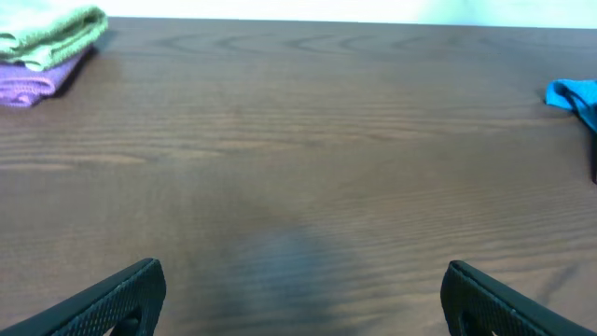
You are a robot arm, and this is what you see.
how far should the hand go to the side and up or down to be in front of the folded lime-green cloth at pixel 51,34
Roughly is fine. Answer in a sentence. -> Shift 279 mm to the left and 60 mm up.
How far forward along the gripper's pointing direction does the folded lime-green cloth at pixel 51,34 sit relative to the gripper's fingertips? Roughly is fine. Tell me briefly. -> 296 mm ahead.
